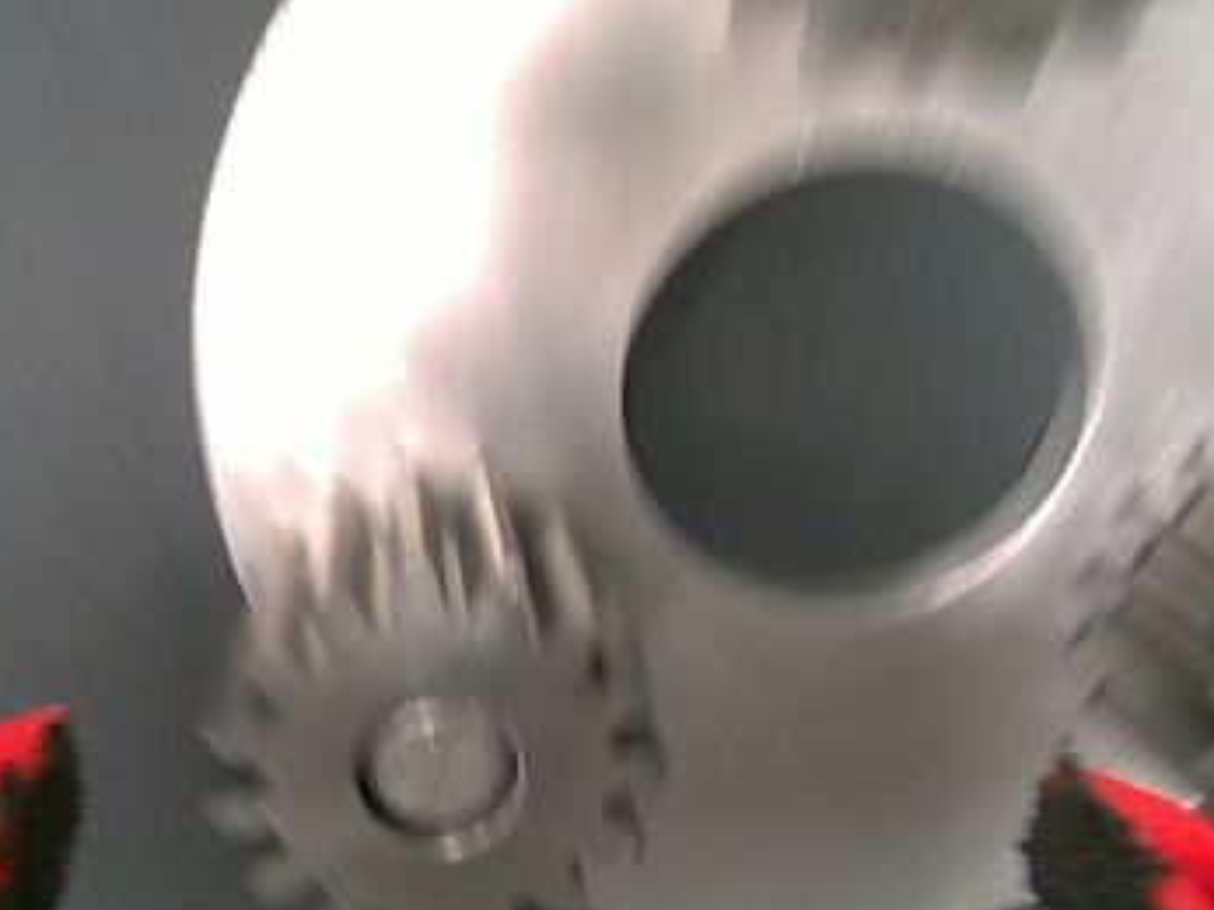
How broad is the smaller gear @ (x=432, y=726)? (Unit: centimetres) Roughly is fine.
4 cm.
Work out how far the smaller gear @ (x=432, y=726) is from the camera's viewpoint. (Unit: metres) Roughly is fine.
0.12 m.
